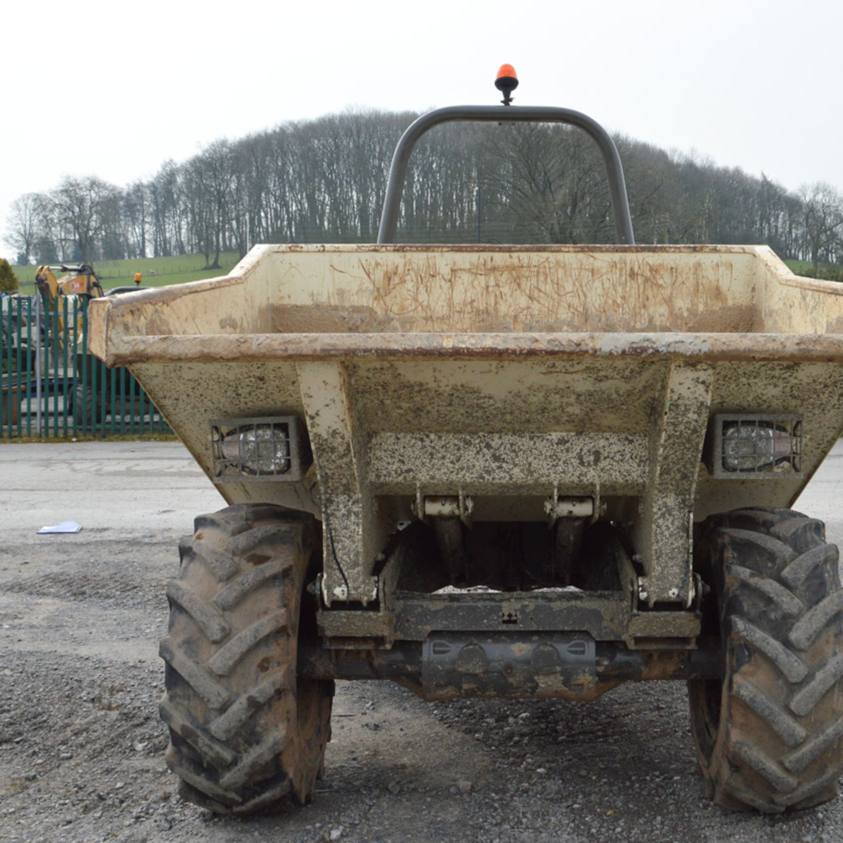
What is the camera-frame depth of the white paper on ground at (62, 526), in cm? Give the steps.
Edge pixels: (38, 530), (81, 528)
Physical span across the view ≈ 31.6 cm
Apparent span = √((81 - 38)² + (530 - 528)²) = 43 px
Focal length ≈ 960 px
Depth = focal length × physical span / apparent span = 960 × 31.6 / 43 = 705.5 cm
